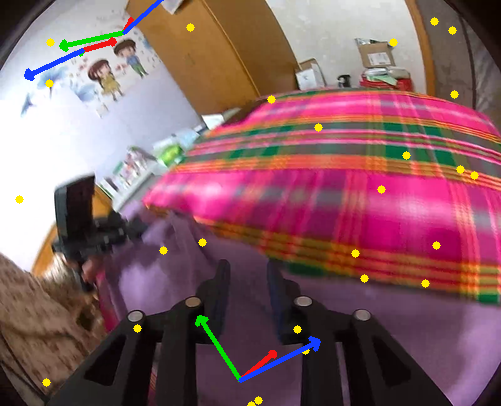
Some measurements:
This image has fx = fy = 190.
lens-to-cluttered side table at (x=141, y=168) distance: 44 inches
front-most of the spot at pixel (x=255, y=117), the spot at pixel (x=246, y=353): the spot at pixel (x=246, y=353)
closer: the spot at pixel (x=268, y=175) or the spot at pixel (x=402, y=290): the spot at pixel (x=402, y=290)
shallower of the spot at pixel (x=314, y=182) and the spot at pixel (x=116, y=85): the spot at pixel (x=314, y=182)
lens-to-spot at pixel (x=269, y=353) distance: 5 inches
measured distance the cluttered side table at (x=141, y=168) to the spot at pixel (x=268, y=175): 45 inches
